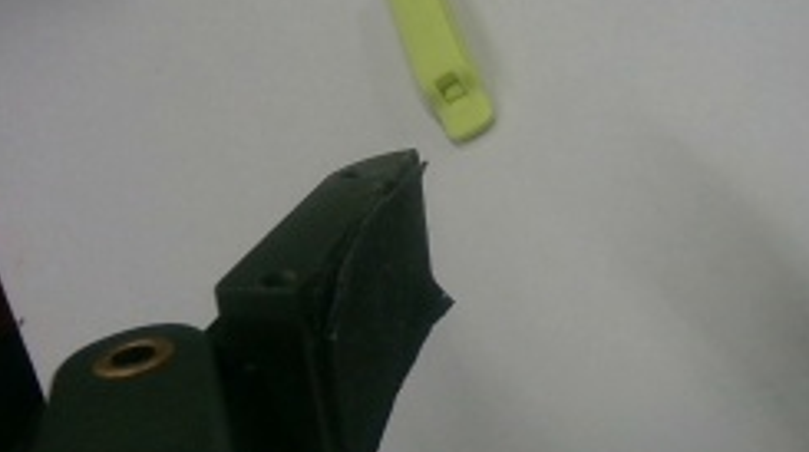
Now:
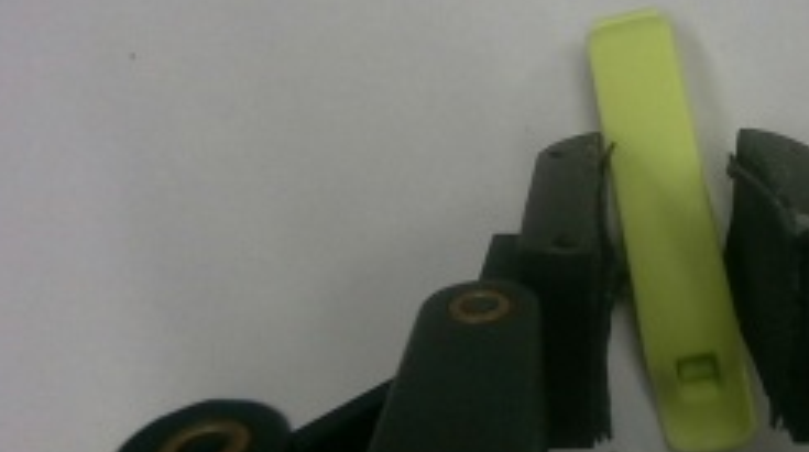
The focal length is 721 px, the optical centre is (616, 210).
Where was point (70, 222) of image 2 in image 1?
[132, 155]
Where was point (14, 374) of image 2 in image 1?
[110, 233]
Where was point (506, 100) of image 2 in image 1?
[352, 18]
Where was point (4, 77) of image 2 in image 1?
[91, 102]
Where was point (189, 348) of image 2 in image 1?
[200, 187]
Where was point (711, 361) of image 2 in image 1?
[459, 83]
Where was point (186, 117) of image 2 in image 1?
[188, 85]
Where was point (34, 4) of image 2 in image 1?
[104, 64]
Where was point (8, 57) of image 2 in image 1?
[92, 92]
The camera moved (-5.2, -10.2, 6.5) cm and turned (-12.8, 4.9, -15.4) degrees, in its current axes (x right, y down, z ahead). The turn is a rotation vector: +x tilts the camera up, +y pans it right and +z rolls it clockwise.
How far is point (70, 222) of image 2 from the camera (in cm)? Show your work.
Match in image 1: (132, 155)
Lens distortion: small
Corrected for the turn = (132, 155) rotated by (12.8, -4.9, 15.4) degrees = (60, -177)
Shift in y = -177 - 222 = -399 px
Pixels from centre = -177 - 210 = -387 px
Depth = (focal length * move down - pixels from centre * move ahead) / shift = (721 * (-10.2) - (-387) * 6.5) / (-399) = (-7354.2 - (-2515.5)) / (-399) = -4838.7 / (-399) = 12.1 cm
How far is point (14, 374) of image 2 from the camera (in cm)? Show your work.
Match in image 1: (110, 233)
Lens distortion: small
Corrected for the turn = (110, 233) rotated by (12.8, -4.9, 15.4) degrees = (25, -93)
Shift in y = -93 - 374 = -467 px
Pixels from centre = -93 - 210 = -303 px
Depth = (focal length * move down - pixels from centre * move ahead) / shift = (721 * (-10.2) - (-303) * 6.5) / (-467) = (-7354.2 - (-1969.5)) / (-467) = -5384.7 / (-467) = 11.5 cm
